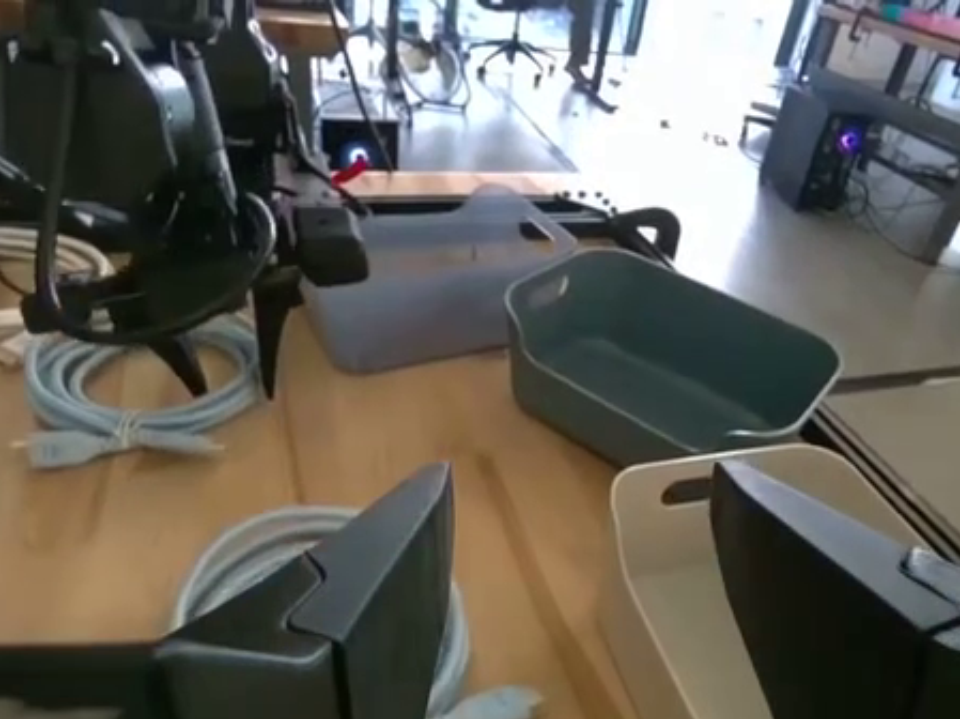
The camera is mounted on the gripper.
To be in line with the dark teal bin seen at 661,371, the fingertips should slide 3 inches right.
To be level with the dark teal bin seen at 661,371, the gripper must still advance 16 inches.
